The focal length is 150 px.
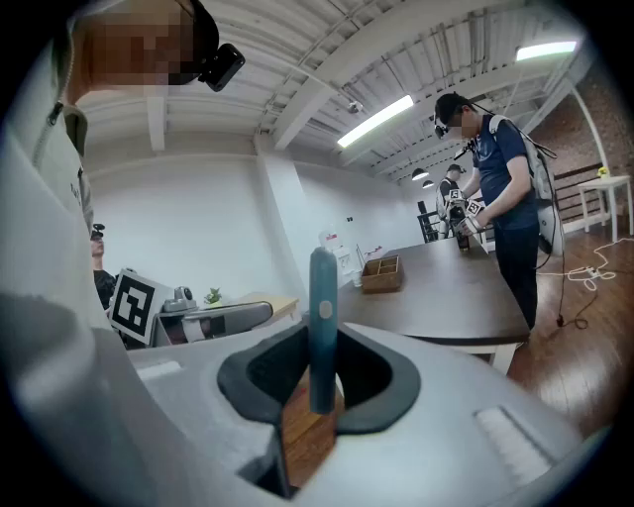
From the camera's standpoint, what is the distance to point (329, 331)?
84mm

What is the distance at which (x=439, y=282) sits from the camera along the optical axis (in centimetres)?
51.4

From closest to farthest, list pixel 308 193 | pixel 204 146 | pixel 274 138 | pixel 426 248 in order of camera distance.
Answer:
pixel 426 248, pixel 204 146, pixel 274 138, pixel 308 193

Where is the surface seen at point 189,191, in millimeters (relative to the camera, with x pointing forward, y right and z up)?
(1333, -1487, 660)

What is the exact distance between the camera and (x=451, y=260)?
2.101 feet

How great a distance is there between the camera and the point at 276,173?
1848 millimetres

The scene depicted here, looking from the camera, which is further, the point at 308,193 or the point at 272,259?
the point at 308,193

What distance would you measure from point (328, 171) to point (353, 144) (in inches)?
31.67

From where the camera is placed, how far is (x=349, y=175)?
10.666 ft

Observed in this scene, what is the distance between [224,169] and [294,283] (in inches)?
70.41

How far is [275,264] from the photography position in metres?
1.95

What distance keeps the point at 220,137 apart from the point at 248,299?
2.08 meters

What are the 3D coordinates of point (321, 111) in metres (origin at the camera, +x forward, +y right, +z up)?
(1.706, 0.025, 1.988)

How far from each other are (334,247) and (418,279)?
1.78 m

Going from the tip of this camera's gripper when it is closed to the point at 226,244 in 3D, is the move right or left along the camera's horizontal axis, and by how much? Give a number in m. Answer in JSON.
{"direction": "left", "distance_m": 1.078}

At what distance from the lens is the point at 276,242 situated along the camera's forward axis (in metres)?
1.99

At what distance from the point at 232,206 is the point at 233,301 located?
1.13m

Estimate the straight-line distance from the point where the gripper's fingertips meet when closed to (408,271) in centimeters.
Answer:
81.7

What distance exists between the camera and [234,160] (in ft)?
5.53

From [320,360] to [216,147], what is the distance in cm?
234.5

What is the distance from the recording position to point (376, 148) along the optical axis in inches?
118.58

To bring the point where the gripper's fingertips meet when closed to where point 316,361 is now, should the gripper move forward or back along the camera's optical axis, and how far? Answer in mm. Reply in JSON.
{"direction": "back", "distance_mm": 24}

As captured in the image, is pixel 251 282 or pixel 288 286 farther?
pixel 288 286

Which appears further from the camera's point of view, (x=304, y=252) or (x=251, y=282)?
(x=304, y=252)

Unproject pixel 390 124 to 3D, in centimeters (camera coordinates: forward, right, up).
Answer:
(205.2, 126.3, 222.3)

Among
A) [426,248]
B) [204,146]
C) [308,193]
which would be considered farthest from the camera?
[308,193]

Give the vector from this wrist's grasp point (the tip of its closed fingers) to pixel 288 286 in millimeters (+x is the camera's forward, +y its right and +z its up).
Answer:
(1916, -423, -468)
